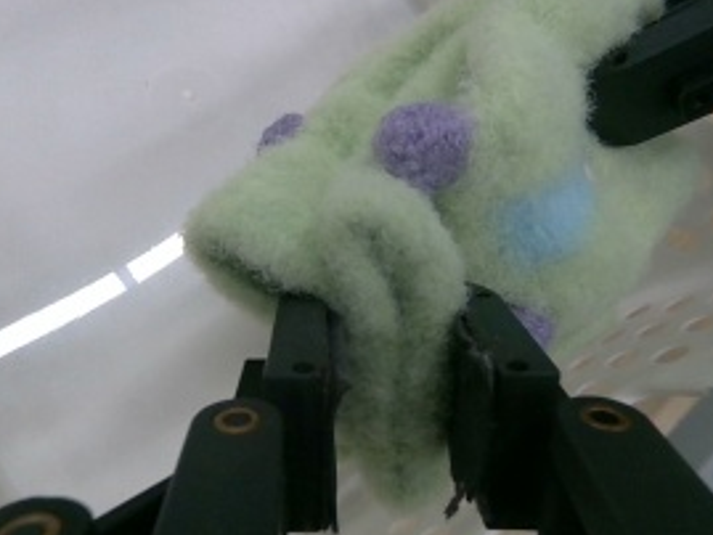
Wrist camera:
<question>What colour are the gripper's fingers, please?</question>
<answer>Black</answer>
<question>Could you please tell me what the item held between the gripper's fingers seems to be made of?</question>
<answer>Soft, fuzzy fabric</answer>
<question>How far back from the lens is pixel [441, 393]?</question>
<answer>Somewhere near 9.4 cm.</answer>
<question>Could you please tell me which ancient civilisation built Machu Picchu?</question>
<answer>The Inca</answer>
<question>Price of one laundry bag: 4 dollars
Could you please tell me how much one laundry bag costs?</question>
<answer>4 dollars</answer>
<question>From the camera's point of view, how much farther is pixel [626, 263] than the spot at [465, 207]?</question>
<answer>By about 2.2 cm.</answer>
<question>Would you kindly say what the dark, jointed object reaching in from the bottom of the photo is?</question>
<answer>It appears to be a robotic gripper with two fingers.</answer>
